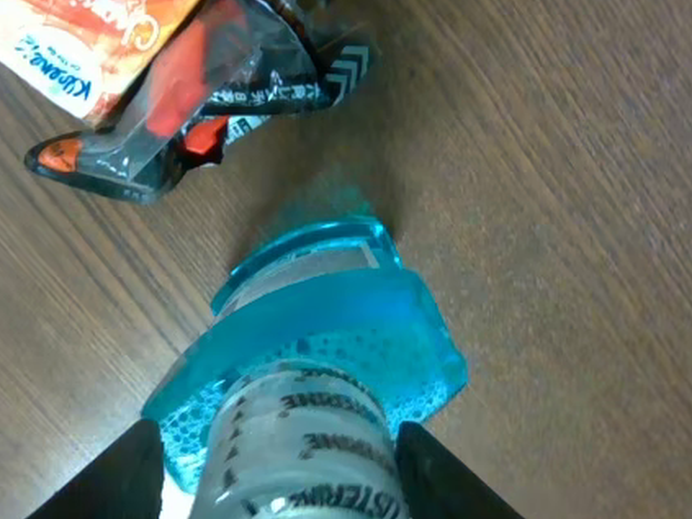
Question: Tell me if the surface at (475, 421) is farther away than the surface at (22, 174). Yes or no?
Answer: yes

Question: Tell me the distance from the camera to the surface at (121, 128). (Unit: millimeters) A rough figure will do. Use a full sentence.
Answer: The photo places the surface at (121, 128) at a depth of 188 mm.

Question: The surface at (107, 92) vs the surface at (558, 190): is the first one nearer the camera? Yes or no?
Answer: yes

Question: If you stretched a string from the surface at (22, 174) straight to the surface at (558, 190), how long would it be in millimeters? A rough figure will do. Use a full sentence.
Answer: The estimated distance from the surface at (558, 190) to the surface at (22, 174) is 236 mm.

Question: Now determine: the surface at (148, 25) or the surface at (579, 401), which is farther from the camera? Use a full sentence.
Answer: Of the surface at (148, 25) and the surface at (579, 401), the one farther from the camera is the surface at (579, 401).

